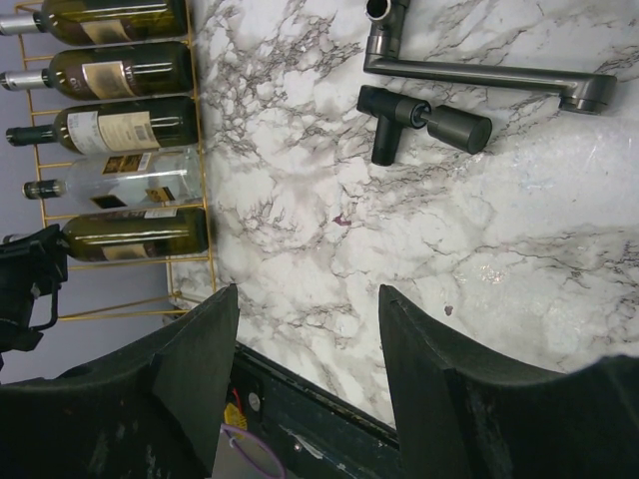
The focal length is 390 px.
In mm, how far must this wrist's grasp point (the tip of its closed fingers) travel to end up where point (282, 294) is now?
376

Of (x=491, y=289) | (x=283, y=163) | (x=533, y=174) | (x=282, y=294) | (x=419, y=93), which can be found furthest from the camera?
(x=282, y=294)

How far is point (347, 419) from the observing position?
0.451m

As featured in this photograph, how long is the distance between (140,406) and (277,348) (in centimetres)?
48.9

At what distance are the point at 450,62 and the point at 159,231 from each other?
1.545ft

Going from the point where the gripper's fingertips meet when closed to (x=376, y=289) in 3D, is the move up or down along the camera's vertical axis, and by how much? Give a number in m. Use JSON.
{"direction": "down", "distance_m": 0.028}

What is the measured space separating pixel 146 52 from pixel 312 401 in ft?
1.795

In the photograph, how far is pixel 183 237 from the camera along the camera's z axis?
0.601 m

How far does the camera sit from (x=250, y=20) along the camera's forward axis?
505 mm

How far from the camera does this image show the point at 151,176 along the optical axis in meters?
0.583

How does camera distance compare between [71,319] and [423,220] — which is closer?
[423,220]

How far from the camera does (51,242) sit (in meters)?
0.536

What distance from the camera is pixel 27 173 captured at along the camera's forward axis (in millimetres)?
674

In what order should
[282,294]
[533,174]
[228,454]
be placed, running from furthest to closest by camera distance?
[228,454]
[282,294]
[533,174]

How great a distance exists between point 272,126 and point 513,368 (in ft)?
1.536

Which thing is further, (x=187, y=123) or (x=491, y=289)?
(x=187, y=123)

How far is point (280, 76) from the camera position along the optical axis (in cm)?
47.2

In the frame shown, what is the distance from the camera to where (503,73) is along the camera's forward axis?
25.9 centimetres

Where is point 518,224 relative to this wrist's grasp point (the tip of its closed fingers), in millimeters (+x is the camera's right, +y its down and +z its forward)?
(150, -33, 137)

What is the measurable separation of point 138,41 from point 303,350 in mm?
528

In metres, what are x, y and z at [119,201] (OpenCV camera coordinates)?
(-0.315, -0.064, 0.602)

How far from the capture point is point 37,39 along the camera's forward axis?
66.6cm

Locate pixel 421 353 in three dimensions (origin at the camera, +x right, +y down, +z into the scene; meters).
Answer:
(0.021, 0.023, 0.082)

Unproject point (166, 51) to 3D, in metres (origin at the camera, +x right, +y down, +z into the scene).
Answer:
(-0.231, -0.282, 0.573)

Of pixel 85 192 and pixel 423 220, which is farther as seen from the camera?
pixel 85 192

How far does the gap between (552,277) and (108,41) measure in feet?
2.202

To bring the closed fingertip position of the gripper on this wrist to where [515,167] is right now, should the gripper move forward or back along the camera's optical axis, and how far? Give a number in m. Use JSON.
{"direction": "forward", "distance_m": 0.134}
